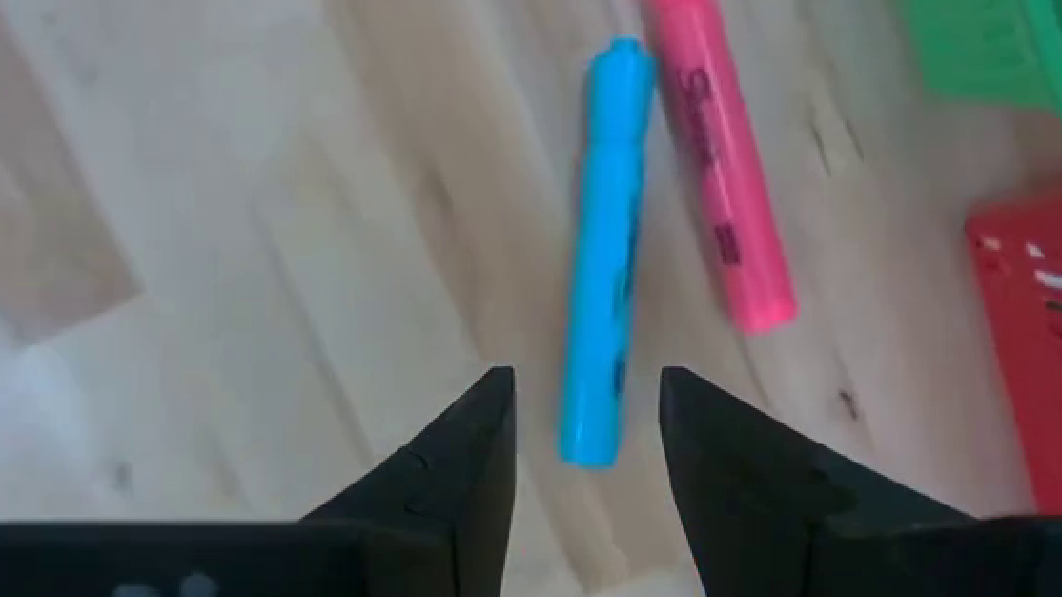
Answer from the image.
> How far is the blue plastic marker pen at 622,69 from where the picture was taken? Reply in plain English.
Relative to the camera, the blue plastic marker pen at 622,69 sits at a depth of 16.6 cm.
